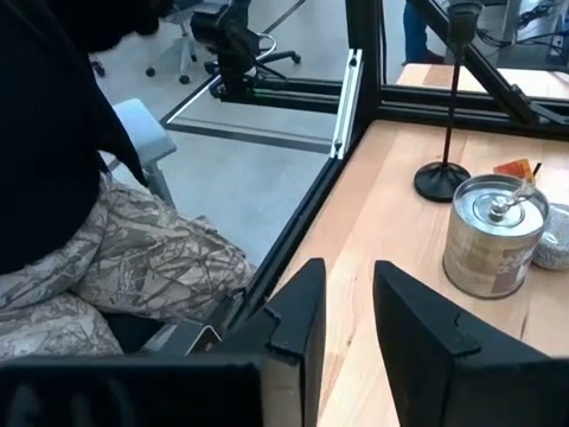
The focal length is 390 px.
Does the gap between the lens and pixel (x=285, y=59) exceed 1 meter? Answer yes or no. yes
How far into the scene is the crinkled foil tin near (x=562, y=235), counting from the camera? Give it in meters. 0.324 meters or so.
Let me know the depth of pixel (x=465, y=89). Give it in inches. Roughly 23.2 inches.
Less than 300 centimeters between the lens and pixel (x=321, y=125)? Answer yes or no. yes
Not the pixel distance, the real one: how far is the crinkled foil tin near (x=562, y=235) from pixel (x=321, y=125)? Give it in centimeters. About 186.4 centimeters apart.
